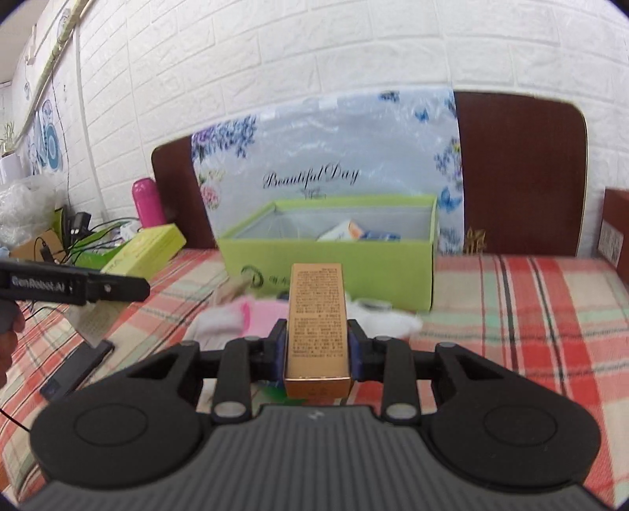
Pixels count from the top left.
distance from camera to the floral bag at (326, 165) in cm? 44.7
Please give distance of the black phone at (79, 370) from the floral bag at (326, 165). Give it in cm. 48.6
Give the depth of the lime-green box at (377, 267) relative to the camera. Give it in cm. 30.6
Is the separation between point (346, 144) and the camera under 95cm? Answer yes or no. Yes
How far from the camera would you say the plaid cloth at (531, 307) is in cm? 27.0
